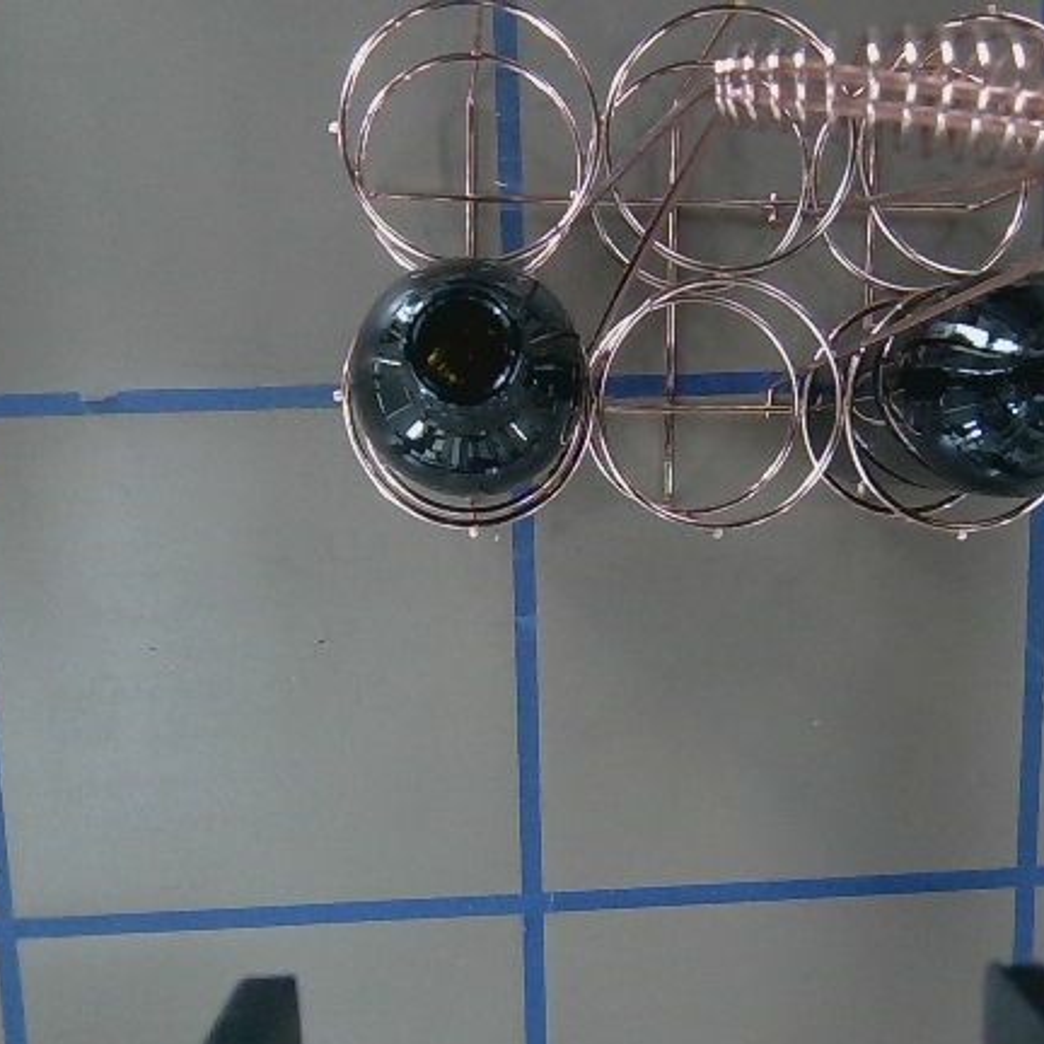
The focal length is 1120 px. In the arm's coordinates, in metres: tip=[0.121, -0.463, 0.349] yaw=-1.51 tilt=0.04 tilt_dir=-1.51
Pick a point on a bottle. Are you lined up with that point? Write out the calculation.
Bottle: pixel (467, 375)
Spot straight below the gripper: (547, 636)
Offset right in the picture ≈ -0.024 m
Offset up in the picture ≈ 0.096 m
Picture right, in the arm's axes = (cos(yaw), sin(yaw)) = (cos(-1.51), sin(-1.51)) = (0.061, -0.998)
Picture up, in the arm's axes = (-sin(yaw), cos(yaw)) = (0.998, 0.061)
Move = offset right × picture right + offset up × picture up = -0.024 × (0.061, -0.998) + 0.096 × (0.998, 0.061) = (0.094, 0.030) m
New position = tip + move = (0.121, -0.463) + (0.094, 0.030) = (0.215, -0.433) m
Distance to move = √(0.094² + 0.030²) = 0.099 m
Lined up (within 0.02 m)? 0.099 ≥ 0.02, so no
